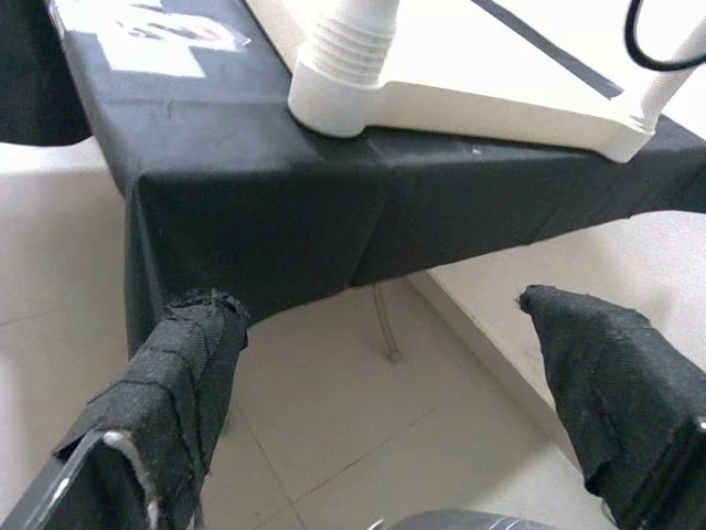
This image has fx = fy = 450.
the spot at pixel (67, 307) depth (from camera) (cm) = 85
the spot at pixel (618, 421) depth (from camera) (cm) = 7
the spot at pixel (633, 105) depth (from camera) (cm) = 45
the spot at pixel (130, 410) depth (from camera) (cm) = 6
the spot at pixel (603, 470) depth (from camera) (cm) = 7
the spot at pixel (175, 211) depth (from camera) (cm) = 23
the spot at pixel (252, 213) distance to camera (cm) = 26
